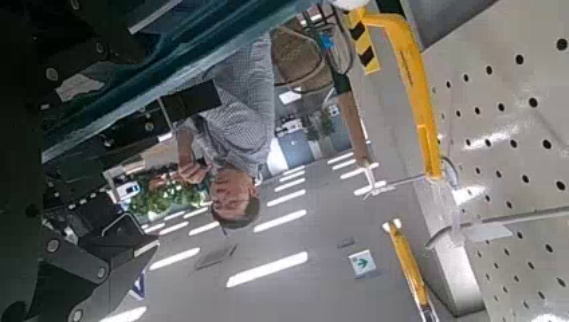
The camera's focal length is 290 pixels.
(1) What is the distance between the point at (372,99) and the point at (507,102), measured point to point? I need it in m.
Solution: 2.183 m.
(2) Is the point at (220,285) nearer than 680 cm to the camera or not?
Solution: Yes.
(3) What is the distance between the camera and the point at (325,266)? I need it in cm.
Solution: 328.3 cm.
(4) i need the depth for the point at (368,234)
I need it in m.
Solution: 3.460 m.
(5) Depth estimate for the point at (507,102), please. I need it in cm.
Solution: 20.6 cm.
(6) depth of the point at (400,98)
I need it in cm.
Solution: 183.2 cm.
